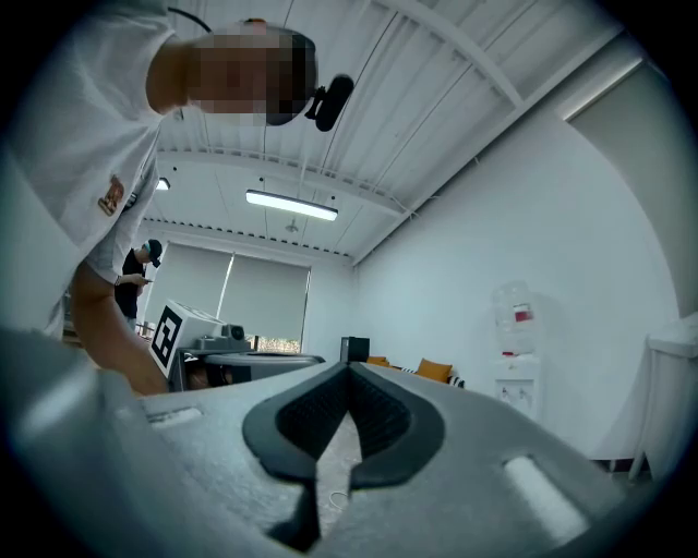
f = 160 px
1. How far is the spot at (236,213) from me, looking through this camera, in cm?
249.7 cm
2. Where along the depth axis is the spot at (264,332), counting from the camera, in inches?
119.0 in
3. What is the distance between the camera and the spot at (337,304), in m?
3.635 m
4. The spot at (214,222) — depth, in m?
2.689 m
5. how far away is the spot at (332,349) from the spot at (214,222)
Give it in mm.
3599 mm
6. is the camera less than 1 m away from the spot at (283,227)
no
